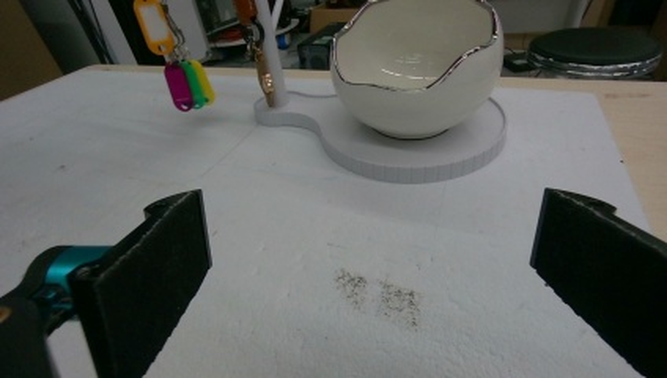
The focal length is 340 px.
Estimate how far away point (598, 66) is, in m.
0.868
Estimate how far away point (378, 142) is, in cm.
28.9
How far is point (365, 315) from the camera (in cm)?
18.3
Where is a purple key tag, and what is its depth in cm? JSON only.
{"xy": [175, 74], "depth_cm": 34.2}
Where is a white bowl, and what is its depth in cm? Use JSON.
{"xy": [417, 54], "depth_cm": 31.4}
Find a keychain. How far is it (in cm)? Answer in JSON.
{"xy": [191, 90], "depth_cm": 34.8}
